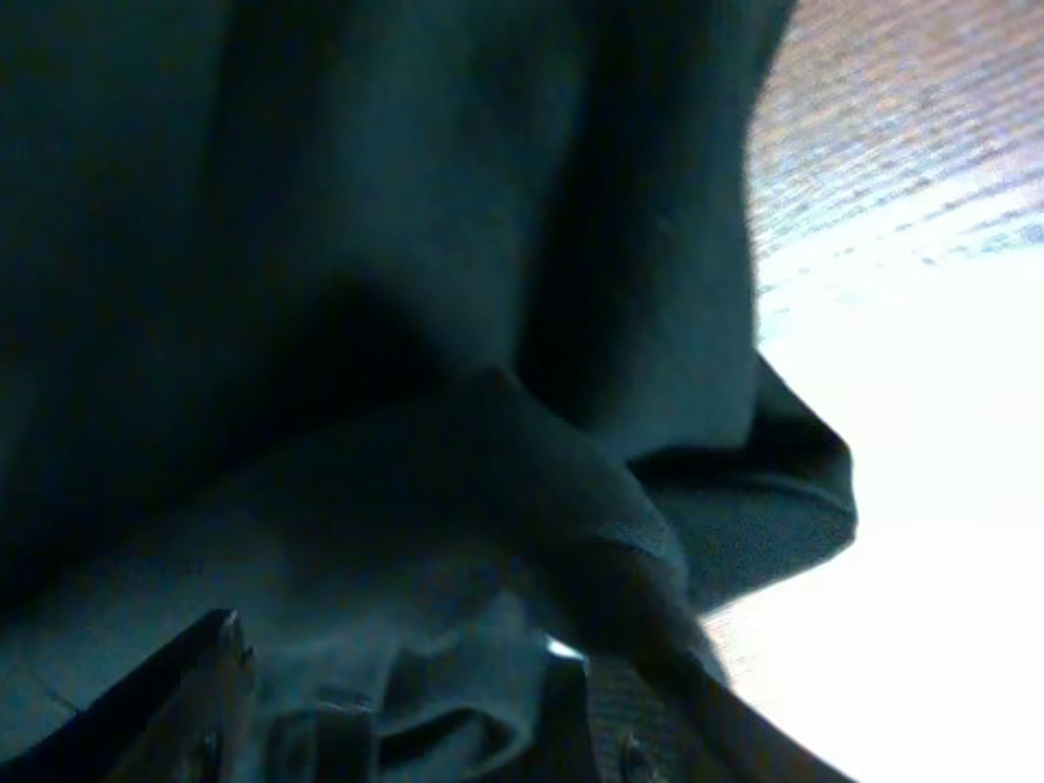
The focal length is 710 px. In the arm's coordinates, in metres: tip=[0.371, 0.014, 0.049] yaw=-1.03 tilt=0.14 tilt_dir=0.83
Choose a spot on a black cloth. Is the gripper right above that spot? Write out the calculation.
Black cloth: at (164, 327)
Spot straight below the gripper: (429, 483)
Error right in the image ≈ -0.053 m
Error up in the image ≈ 0.033 m
Image right, in the arm's axes = (cos(yaw), sin(yaw)) = (cos(-1.03), sin(-1.03)) = (0.515, -0.857)
Image up, in the arm's axes = (-sin(yaw), cos(yaw)) = (0.857, 0.515)
Move = error right · image right + error up · image up = -0.053 · (0.515, -0.857) + 0.033 · (0.857, 0.515) = (0.001, 0.062) m
New position = tip + move = (0.371, 0.014) + (0.001, 0.062) = (0.372, 0.076) m
Distance to move = √(0.001² + 0.062²) = 0.062 m
Lined up (within 0.02 m)? 0.062 ≥ 0.02, so no
